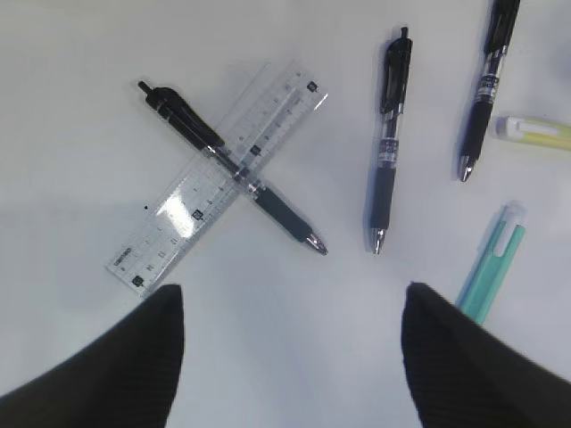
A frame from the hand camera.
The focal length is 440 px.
Q1. Would pushing the black pen at (277, 207) to the left, as seen from the camera, move it toward the mint-green pen at (493, 267)?
(A) yes
(B) no
A1. (B)

Q2. If a robot sorting these two by position mixed up its rule and ordered them right-to-left instead of left-to-right, which comes first, the black pen at (277, 207) or the mint-green pen at (493, 267)?
(A) the mint-green pen
(B) the black pen
A2. (A)

